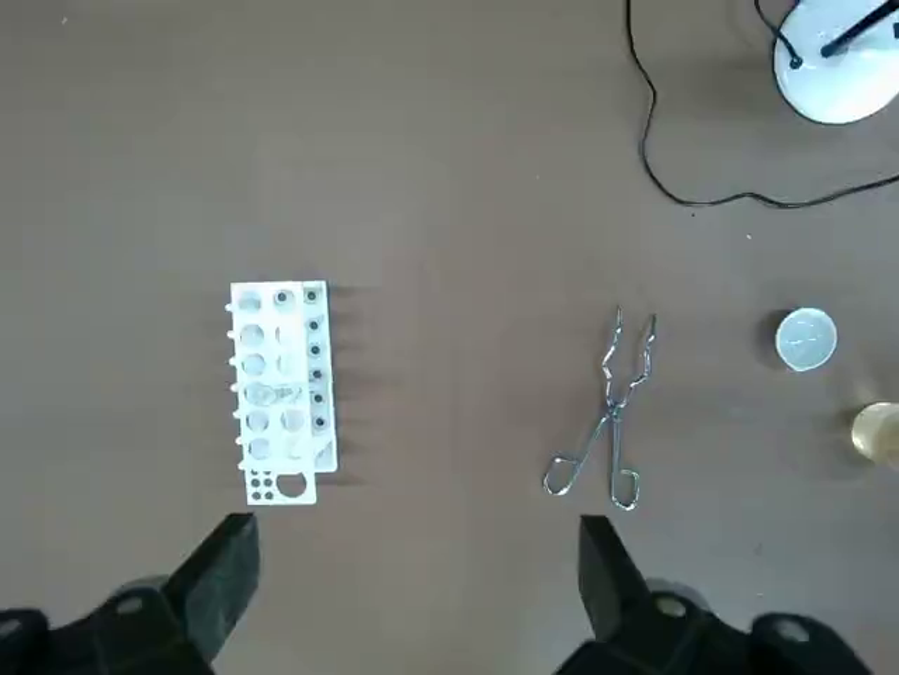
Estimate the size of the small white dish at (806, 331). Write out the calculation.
Actual size: about 6.6 cm
Edges: (783, 361), (828, 316)
Apparent size = sqrt((828 - 783)^2 + (361 - 316)^2) = 64 px
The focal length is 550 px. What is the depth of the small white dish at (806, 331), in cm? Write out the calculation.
Distance from the camera = focal length * actual size / apparent size = 550 * 6.6 / 64 = 56.7 cm
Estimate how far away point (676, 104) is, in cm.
57.9
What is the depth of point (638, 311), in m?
0.608
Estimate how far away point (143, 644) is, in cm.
8.2
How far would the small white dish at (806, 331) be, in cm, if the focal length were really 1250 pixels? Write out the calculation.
Distance from the camera = focal length * actual size / apparent size = 1250 * 6.6 / 64 = 128.9 cm
